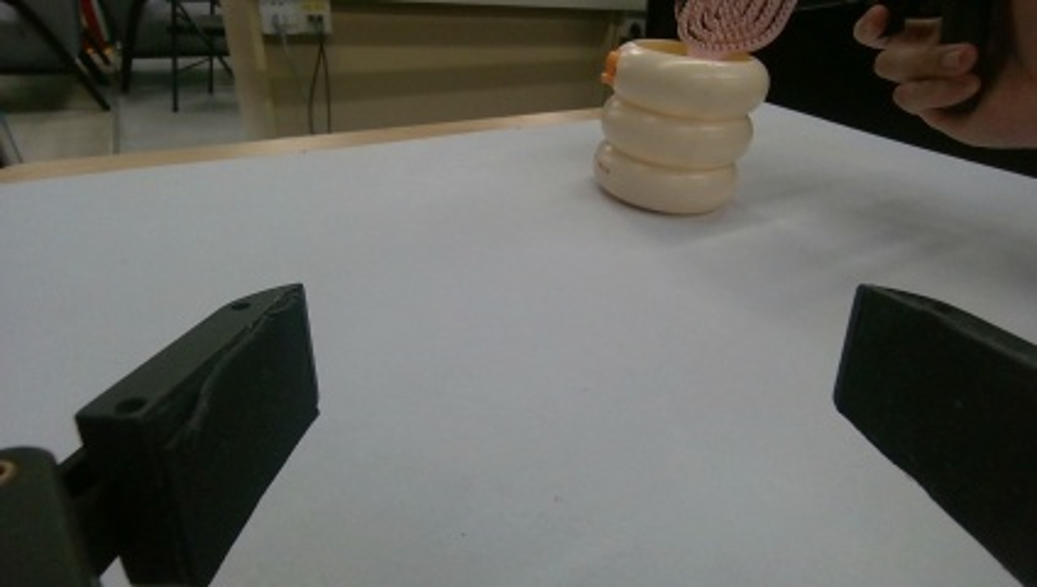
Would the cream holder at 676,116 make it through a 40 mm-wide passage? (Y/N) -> N.
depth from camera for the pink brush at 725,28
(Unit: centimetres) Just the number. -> 32.0
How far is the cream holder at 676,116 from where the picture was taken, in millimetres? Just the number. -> 331
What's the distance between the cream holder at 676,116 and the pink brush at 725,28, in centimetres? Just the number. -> 5.8
